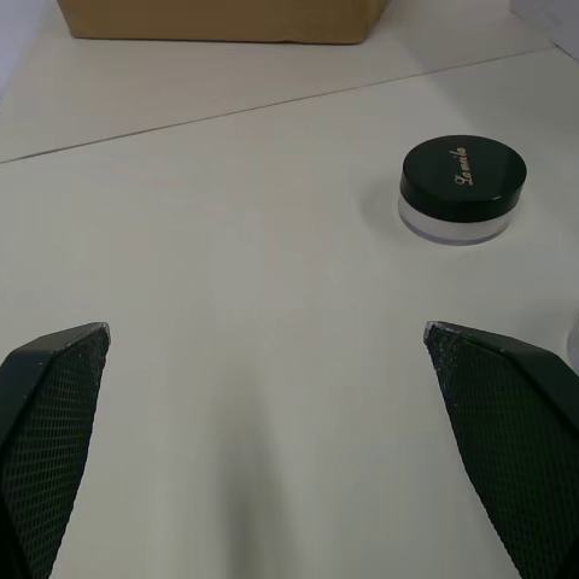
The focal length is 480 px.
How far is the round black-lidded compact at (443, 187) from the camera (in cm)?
19.8
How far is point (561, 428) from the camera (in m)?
0.062
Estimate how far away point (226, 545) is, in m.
0.151
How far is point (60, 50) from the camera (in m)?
0.494
